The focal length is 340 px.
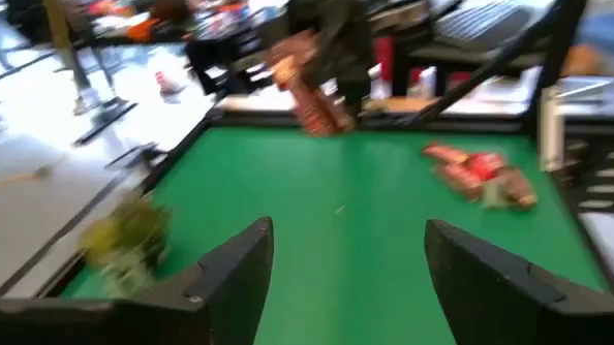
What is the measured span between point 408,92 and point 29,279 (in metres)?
1.895

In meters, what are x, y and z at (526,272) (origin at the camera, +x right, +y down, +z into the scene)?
(0.045, 0.020, 0.068)

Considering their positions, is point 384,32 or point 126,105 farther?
point 126,105

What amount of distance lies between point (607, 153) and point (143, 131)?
278.2 cm

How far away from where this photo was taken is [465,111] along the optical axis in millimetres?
739

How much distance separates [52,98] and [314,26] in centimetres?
403.2

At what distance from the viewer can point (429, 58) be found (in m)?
0.958

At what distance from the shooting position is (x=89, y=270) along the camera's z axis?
49.9cm

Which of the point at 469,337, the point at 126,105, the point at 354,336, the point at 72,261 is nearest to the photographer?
the point at 469,337

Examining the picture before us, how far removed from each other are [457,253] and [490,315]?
0.016 m

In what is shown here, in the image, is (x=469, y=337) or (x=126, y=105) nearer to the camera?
(x=469, y=337)

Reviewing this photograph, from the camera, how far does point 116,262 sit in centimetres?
42.6

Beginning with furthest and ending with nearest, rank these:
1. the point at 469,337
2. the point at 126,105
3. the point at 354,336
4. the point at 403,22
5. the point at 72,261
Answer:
the point at 126,105, the point at 72,261, the point at 354,336, the point at 403,22, the point at 469,337

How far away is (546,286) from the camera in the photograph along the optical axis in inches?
2.44

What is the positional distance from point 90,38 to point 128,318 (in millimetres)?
2526

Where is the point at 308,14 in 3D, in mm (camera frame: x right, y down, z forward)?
(1, -129, 276)

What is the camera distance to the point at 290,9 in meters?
0.275

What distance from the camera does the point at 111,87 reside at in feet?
9.617

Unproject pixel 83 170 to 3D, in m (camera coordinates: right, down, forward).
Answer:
(-1.543, -0.011, 2.293)

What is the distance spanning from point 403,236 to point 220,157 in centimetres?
41.3

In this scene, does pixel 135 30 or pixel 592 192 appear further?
pixel 135 30

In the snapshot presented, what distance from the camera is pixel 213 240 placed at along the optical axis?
0.526m

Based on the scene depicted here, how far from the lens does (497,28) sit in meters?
0.956
